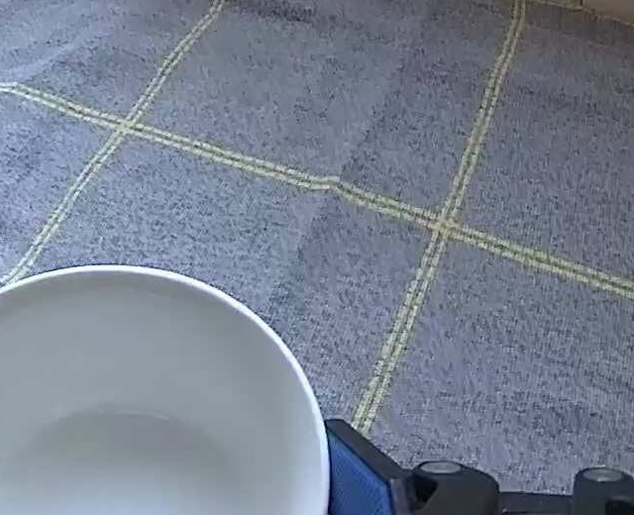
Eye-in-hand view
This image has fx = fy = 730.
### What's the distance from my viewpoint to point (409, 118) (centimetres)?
32.2 cm

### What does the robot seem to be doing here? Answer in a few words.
Holding a white container

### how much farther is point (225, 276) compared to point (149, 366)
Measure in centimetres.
14.0 cm

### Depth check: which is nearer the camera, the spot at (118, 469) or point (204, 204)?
the spot at (118, 469)

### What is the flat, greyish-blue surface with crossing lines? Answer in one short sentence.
It looks like a woven cloth with a checked pattern.

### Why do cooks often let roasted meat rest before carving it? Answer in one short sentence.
Resting helps the meat keep more of its juices when it's cut.

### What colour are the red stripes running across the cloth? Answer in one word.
Yellow

